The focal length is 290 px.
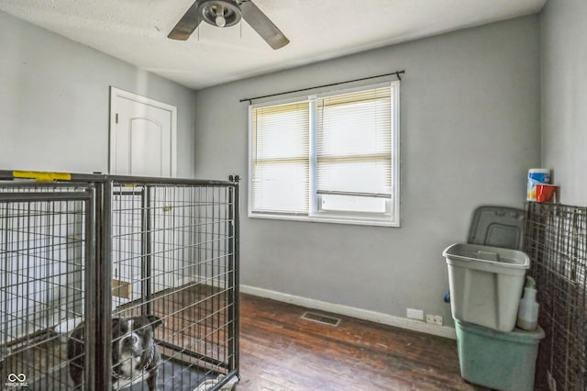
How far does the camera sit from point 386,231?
8.65 ft

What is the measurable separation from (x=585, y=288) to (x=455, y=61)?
185 cm

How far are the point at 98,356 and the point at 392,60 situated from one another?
289cm

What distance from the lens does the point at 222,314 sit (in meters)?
2.75

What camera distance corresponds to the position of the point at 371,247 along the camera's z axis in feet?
8.86

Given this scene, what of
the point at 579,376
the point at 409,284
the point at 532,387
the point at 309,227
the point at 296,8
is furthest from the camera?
the point at 309,227

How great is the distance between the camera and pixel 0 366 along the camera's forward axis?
1.73 m

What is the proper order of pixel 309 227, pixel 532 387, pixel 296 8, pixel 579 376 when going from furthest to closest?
pixel 309 227
pixel 296 8
pixel 532 387
pixel 579 376

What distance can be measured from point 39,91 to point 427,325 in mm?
3731

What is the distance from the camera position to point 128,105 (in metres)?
3.04

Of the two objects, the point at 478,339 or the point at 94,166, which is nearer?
the point at 478,339

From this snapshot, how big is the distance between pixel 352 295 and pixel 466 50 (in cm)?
232

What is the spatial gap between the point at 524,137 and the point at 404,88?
38.8 inches

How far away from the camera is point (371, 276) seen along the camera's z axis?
2699mm

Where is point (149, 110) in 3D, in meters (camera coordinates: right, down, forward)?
(-1.61, -0.95, 3.27)

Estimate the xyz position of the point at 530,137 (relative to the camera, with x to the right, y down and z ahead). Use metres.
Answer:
(1.76, -0.43, 2.16)

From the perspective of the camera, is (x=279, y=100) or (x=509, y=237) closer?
(x=509, y=237)

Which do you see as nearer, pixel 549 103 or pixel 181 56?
pixel 549 103

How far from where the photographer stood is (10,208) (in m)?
1.96

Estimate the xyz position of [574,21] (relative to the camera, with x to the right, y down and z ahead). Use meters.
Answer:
(1.56, -0.96, 1.61)

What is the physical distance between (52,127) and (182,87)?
159 cm

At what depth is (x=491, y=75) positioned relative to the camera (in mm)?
2266

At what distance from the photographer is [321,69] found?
117 inches
